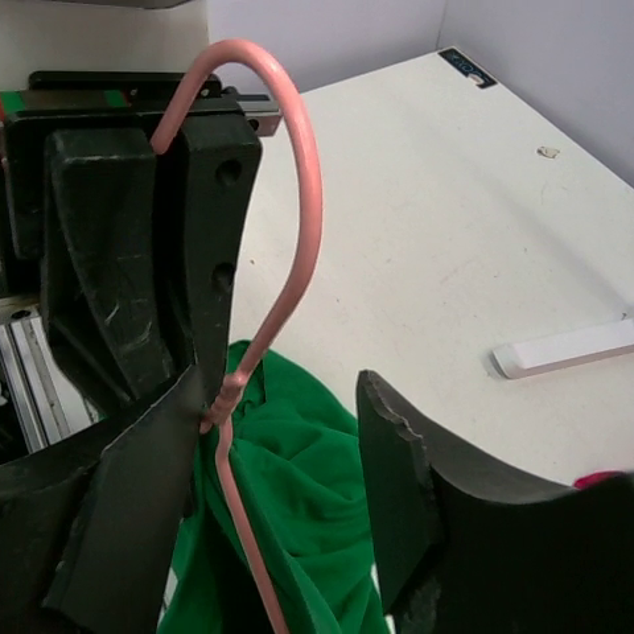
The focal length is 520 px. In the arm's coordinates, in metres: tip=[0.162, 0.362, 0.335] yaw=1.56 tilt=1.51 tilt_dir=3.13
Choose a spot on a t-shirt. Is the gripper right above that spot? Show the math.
T-shirt: pixel (307, 515)
Where the gripper would land: (282, 579)
Offset right in the picture ≈ 0.019 m
Offset up in the picture ≈ 0.042 m
Picture right, in the arm's axes = (cos(yaw), sin(yaw)) = (cos(1.56), sin(1.56)) = (0.011, 1.000)
Picture up, in the arm's axes = (-sin(yaw), cos(yaw)) = (-1.000, 0.011)
Move = offset right × picture right + offset up × picture up = 0.019 × (0.011, 1.000) + 0.042 × (-1.000, 0.011) = (-0.042, 0.019) m
Target = tip + move = (0.162, 0.362) + (-0.042, 0.019) = (0.120, 0.381) m
Length of the move = √((-0.042)² + 0.019²) = 0.046 m
Lined up (within 0.02 m)? 0.046 ≥ 0.02, so no
